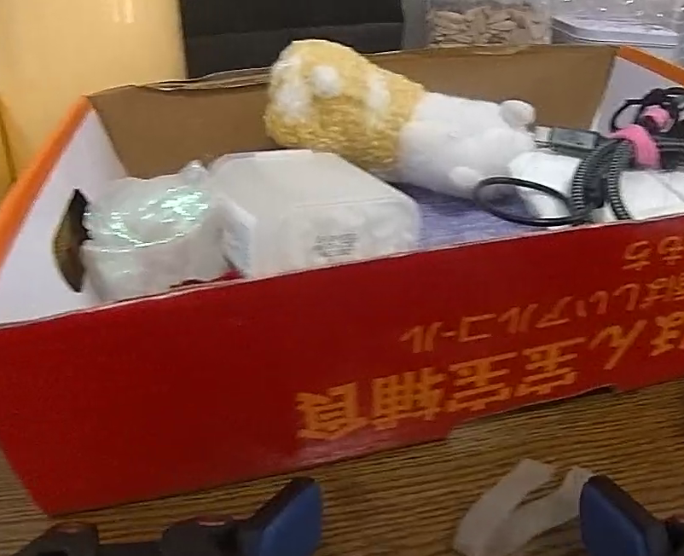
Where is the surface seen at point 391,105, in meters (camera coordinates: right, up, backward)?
(0.021, 0.082, -0.294)

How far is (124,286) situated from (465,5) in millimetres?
371

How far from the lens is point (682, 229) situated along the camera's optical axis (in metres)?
0.158

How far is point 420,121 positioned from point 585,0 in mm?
355

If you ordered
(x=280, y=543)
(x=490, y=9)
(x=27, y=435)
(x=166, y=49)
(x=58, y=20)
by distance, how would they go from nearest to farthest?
(x=280, y=543), (x=27, y=435), (x=58, y=20), (x=166, y=49), (x=490, y=9)

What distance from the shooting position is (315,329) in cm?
15.2

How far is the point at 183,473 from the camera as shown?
172mm

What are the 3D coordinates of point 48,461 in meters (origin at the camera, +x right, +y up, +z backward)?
(-0.084, -0.048, -0.160)

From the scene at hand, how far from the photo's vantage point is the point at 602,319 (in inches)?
6.76

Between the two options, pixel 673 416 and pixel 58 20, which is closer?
pixel 673 416

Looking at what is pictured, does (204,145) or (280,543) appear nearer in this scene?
(280,543)

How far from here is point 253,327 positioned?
148 millimetres

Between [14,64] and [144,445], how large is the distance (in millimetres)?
305

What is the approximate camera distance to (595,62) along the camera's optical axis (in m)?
0.366

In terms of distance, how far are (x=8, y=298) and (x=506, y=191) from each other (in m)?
0.214

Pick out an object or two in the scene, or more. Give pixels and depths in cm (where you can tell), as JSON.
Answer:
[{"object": "beige rubber band", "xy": [517, 518]}, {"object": "coiled cable", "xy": [670, 165]}, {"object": "red cardboard box", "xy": [372, 395], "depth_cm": 16.9}, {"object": "yellow-and-white plush toy", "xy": [372, 113], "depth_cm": 28.5}]

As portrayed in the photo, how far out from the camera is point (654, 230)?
0.514 ft

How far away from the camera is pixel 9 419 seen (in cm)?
14.9
